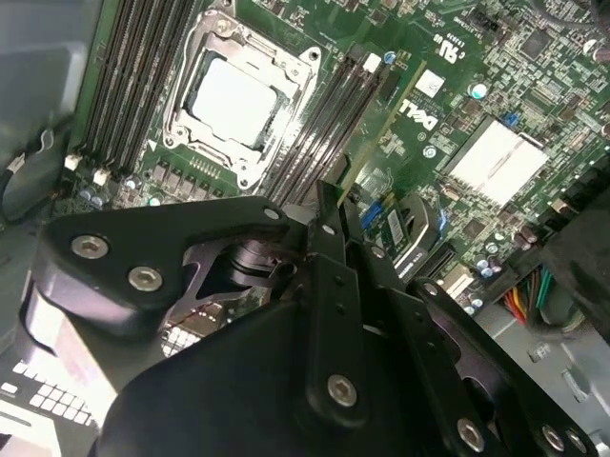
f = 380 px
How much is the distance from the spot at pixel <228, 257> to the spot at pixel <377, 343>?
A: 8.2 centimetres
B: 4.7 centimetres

B

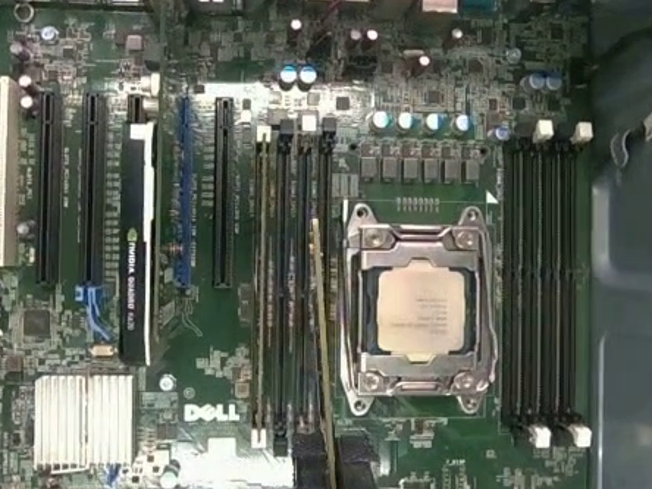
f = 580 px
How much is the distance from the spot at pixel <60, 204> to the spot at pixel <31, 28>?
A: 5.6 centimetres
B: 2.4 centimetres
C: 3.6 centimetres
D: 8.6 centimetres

D

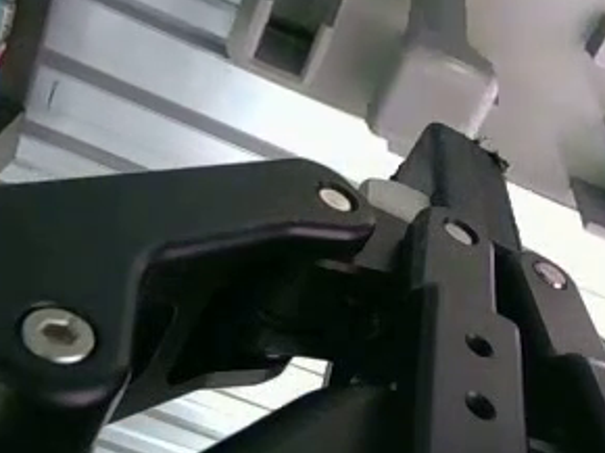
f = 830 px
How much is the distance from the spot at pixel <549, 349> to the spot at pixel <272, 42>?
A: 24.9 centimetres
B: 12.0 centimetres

A

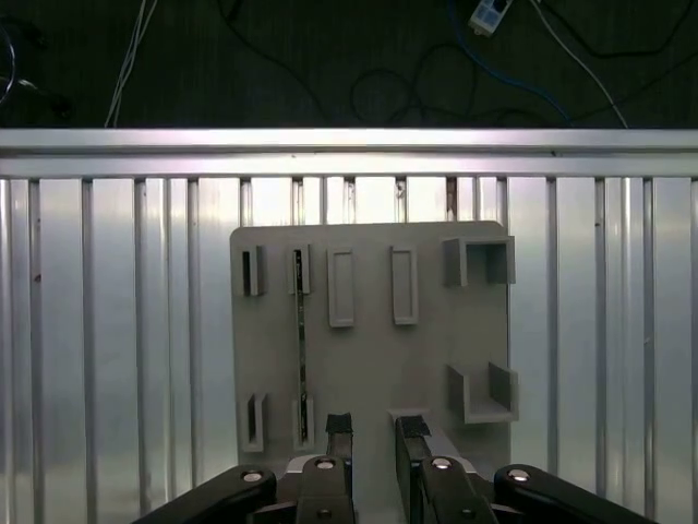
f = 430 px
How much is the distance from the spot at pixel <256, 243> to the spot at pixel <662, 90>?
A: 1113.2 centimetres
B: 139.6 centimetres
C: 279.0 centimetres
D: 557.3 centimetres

B

